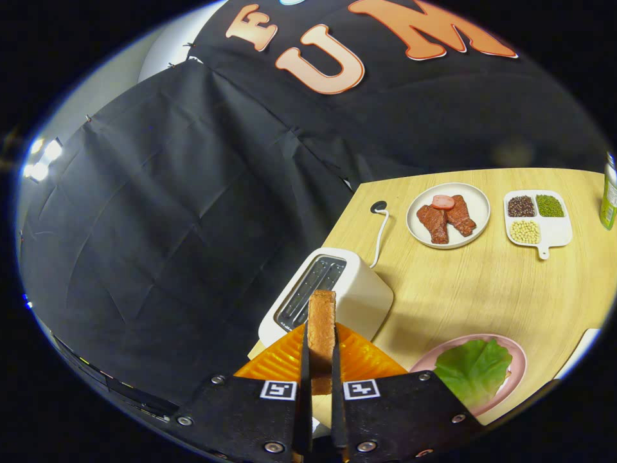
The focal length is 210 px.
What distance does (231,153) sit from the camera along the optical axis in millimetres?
833

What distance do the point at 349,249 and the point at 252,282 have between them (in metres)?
0.528

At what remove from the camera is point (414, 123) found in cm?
56.7

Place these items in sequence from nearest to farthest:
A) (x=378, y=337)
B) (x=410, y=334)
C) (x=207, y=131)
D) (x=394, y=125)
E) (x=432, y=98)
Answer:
(x=410, y=334) < (x=378, y=337) < (x=432, y=98) < (x=394, y=125) < (x=207, y=131)

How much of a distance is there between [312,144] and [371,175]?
35.7 centimetres

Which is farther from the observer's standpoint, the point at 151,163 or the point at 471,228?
the point at 151,163

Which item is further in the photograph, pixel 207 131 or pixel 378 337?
pixel 207 131

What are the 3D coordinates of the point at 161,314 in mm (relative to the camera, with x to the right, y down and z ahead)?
(-641, 397, 676)

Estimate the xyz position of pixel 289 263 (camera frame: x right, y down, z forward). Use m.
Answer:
(-0.092, 0.178, 1.002)

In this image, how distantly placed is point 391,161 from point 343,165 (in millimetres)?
263

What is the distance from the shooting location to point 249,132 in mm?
872

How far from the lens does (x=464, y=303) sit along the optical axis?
0.269m

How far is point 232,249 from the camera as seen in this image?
0.857m

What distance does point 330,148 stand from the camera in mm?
977

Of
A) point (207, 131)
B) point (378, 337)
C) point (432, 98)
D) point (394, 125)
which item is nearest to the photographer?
point (378, 337)

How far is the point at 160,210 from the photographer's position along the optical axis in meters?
0.698

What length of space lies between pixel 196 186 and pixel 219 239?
0.907 feet

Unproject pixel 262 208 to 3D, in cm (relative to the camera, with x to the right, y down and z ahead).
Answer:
(-20.8, -11.9, 93.4)

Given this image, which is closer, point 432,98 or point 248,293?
point 432,98

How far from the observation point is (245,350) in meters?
0.847

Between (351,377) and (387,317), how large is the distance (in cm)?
33.6

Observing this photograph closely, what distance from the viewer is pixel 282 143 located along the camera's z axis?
3.107 feet

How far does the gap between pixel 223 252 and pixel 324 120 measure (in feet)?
2.653
